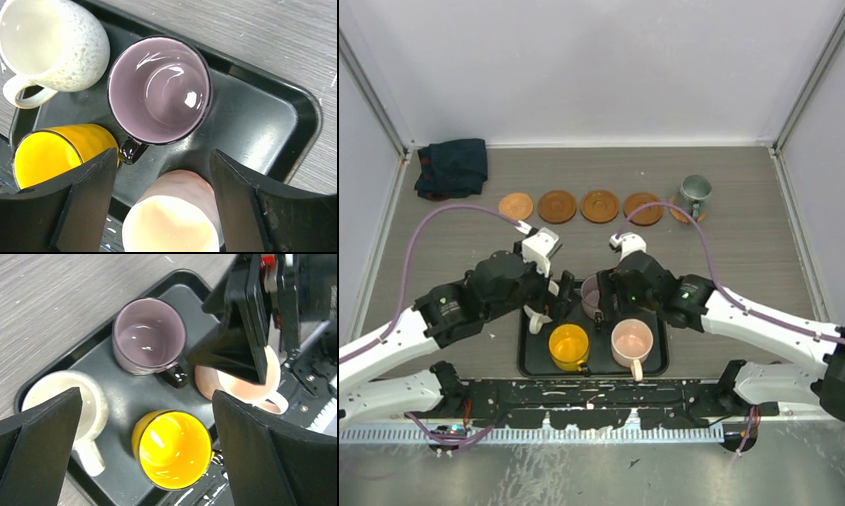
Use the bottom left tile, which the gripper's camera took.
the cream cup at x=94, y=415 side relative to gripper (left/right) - left
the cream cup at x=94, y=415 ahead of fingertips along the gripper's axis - 3.3 centimetres
